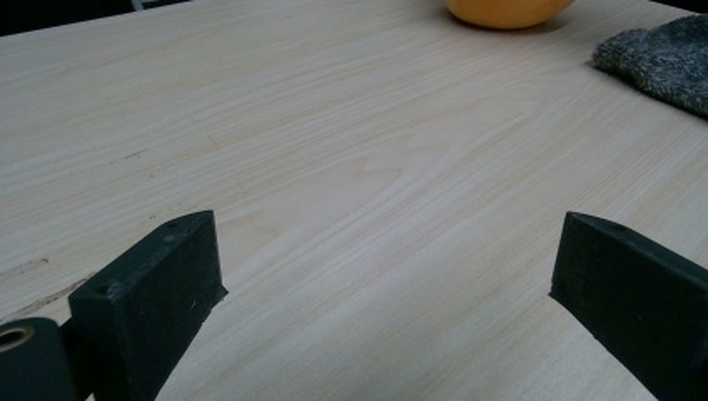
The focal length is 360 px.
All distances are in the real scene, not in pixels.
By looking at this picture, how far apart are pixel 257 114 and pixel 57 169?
124mm

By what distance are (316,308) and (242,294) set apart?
33 mm

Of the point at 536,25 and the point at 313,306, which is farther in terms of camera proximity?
the point at 536,25

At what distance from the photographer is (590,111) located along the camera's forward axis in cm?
26.2

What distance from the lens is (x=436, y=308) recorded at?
155mm

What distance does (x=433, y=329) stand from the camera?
148 mm

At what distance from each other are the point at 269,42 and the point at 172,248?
1.023 feet

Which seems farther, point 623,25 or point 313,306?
point 623,25

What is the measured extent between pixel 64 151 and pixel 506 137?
28.3 centimetres

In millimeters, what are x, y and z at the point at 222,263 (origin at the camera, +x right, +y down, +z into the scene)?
(-61, 29, 169)

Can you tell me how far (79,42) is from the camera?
336mm

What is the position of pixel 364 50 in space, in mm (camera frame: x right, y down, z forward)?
(10, -135, 327)

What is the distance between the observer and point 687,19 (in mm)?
304

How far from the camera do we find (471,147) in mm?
231

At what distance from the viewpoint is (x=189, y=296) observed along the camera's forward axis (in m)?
0.076

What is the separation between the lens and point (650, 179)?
0.212 m

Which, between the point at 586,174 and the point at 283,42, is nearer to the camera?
the point at 586,174
